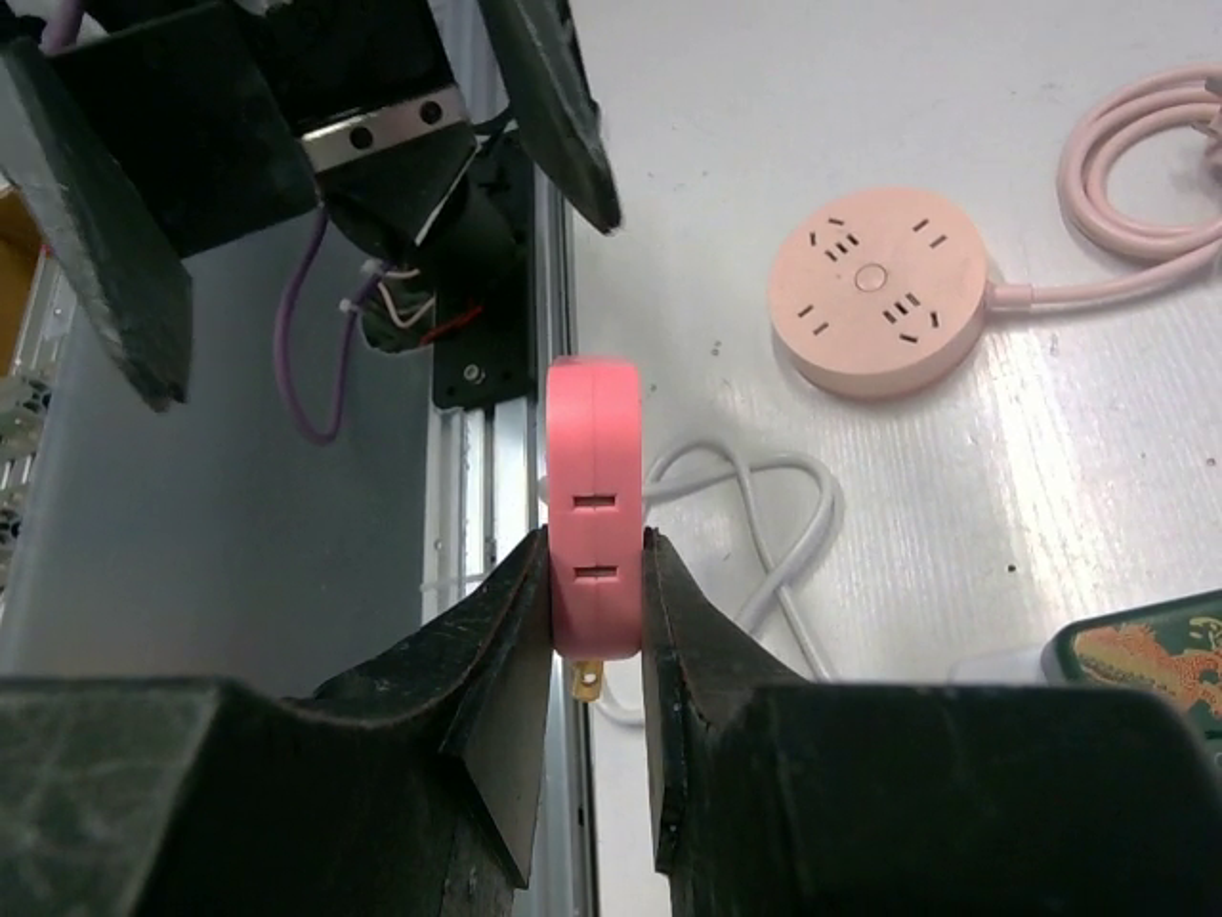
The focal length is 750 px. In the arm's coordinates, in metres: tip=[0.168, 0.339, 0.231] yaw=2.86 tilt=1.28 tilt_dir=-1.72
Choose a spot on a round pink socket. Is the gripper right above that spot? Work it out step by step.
Round pink socket: at (883, 291)
Going straight down, the gripper lands at: (599, 548)
Error right in the image: about 0.052 m
Error up in the image: about 0.162 m
Image right, in the arm's axes = (cos(yaw), sin(yaw)) = (cos(2.86), sin(2.86)) = (-0.961, 0.278)
Image up, in the arm's axes = (-sin(yaw), cos(yaw)) = (-0.278, -0.961)
Move = error right * image right + error up * image up = 0.052 * (-0.961, 0.278) + 0.162 * (-0.278, -0.961) = (-0.095, -0.141) m
New position = tip + move = (0.168, 0.339) + (-0.095, -0.141) = (0.073, 0.198) m
Distance to move = sqrt((-0.095)^2 + (-0.141)^2) = 0.170 m
Lined up (within 0.02 m)? 0.170 >= 0.02, so no
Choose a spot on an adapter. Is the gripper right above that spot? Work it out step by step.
Adapter: at (594, 467)
Going straight down, the gripper lands at: (599, 548)
Error right in the image: about 0.010 m
Error up in the image: about 0.008 m
Image right, in the arm's axes = (cos(yaw), sin(yaw)) = (cos(2.86), sin(2.86)) = (-0.961, 0.278)
Image up, in the arm's axes = (-sin(yaw), cos(yaw)) = (-0.278, -0.961)
Move = error right * image right + error up * image up = 0.010 * (-0.961, 0.278) + 0.008 * (-0.278, -0.961) = (-0.012, -0.005) m
New position = tip + move = (0.168, 0.339) + (-0.012, -0.005) = (0.156, 0.334) m
Distance to move = sqrt((-0.012)^2 + (-0.005)^2) = 0.013 m
Lined up (within 0.02 m)? 0.013 < 0.02, so yes
